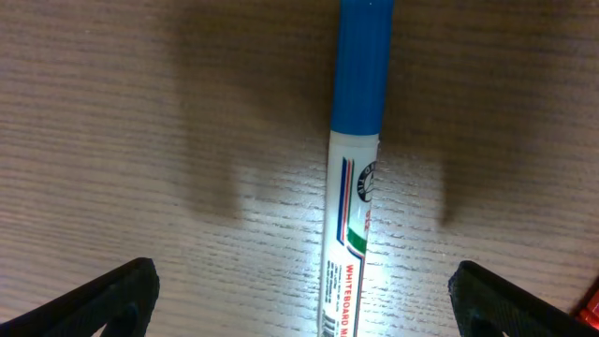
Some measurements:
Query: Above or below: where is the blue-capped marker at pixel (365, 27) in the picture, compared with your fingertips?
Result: above
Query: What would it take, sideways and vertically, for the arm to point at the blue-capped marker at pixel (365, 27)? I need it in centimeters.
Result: 1.7 cm to the right; 7.1 cm up
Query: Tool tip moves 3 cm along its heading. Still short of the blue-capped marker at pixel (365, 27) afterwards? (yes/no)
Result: no
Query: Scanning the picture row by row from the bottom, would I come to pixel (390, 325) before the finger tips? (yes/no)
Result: yes
